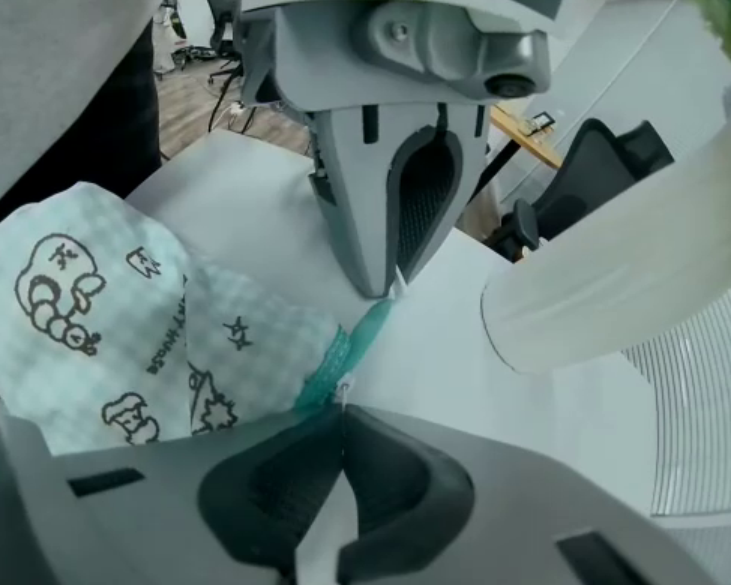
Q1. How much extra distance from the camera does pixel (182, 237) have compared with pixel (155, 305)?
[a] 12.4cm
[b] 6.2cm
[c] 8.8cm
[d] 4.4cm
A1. d

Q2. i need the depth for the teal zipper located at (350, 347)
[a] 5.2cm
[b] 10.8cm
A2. b

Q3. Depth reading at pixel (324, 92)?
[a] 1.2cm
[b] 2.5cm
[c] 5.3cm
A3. c

